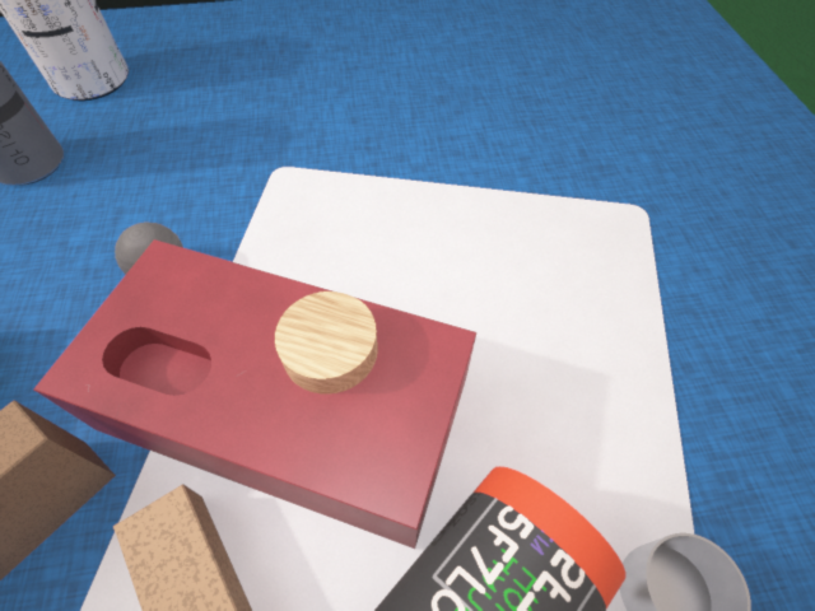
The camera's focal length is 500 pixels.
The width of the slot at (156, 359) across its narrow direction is 2.8 centimetres.
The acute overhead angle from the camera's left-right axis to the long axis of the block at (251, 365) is 19°.
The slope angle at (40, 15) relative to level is 90°.
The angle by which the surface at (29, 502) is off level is 90°.
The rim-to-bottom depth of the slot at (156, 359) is 1.7 centimetres.
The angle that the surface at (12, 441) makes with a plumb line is 90°.
